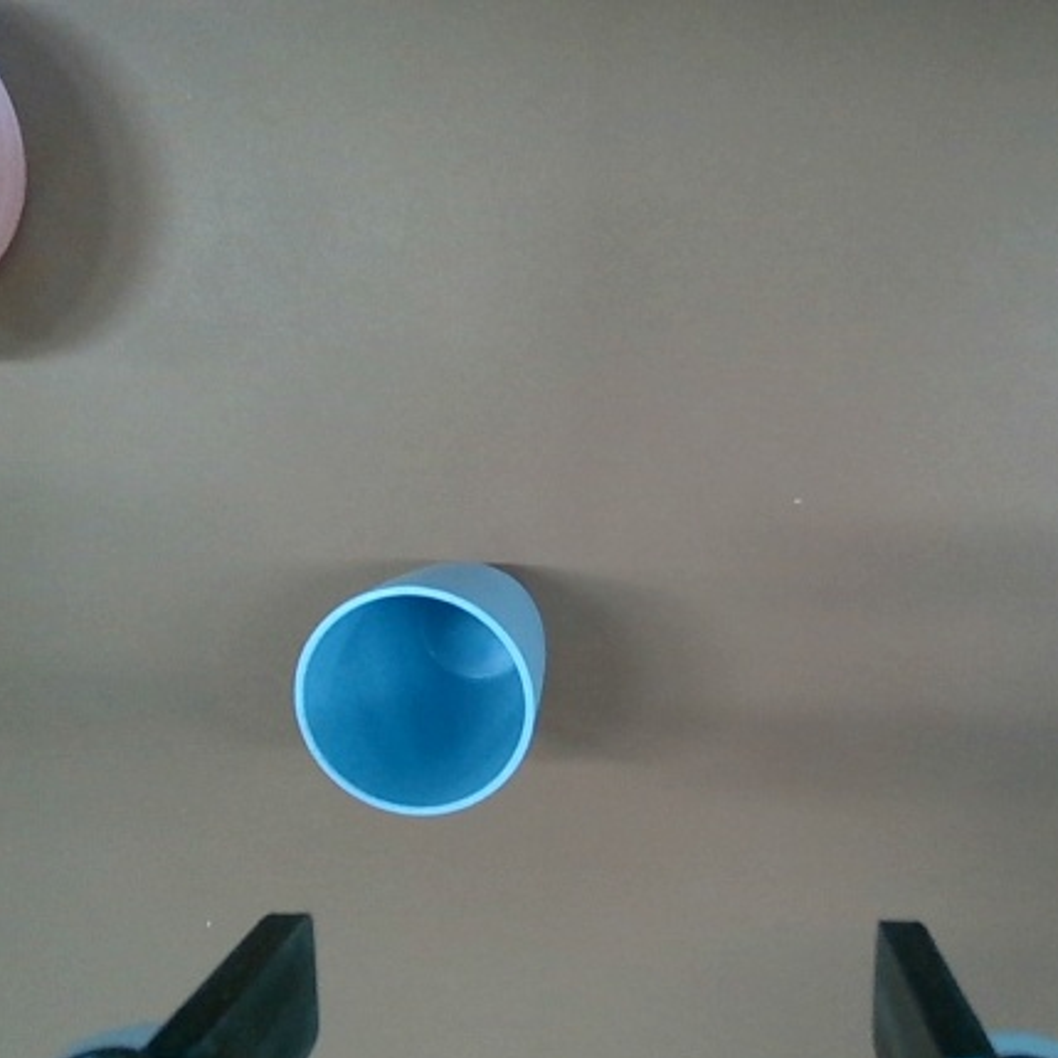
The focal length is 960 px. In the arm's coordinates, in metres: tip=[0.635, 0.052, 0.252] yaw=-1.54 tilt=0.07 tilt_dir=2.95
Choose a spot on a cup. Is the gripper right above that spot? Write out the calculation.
Cup: at (418, 684)
Where the gripper would land: (645, 624)
Offset right in the picture ≈ -0.094 m
Offset up in the picture ≈ -0.019 m
Picture right, in the arm's axes = (cos(yaw), sin(yaw)) = (cos(-1.54), sin(-1.54)) = (0.031, -1.000)
Picture up, in the arm's axes = (-sin(yaw), cos(yaw)) = (1.000, 0.031)
Move = offset right × picture right + offset up × picture up = -0.094 × (0.031, -1.000) + (-0.019) × (1.000, 0.031) = (-0.022, 0.093) m
New position = tip + move = (0.635, 0.052) + (-0.022, 0.093) = (0.613, 0.145) m
Distance to move = √((-0.022)² + 0.093²) = 0.096 m
Lined up (within 0.02 m)? 0.096 ≥ 0.02, so no
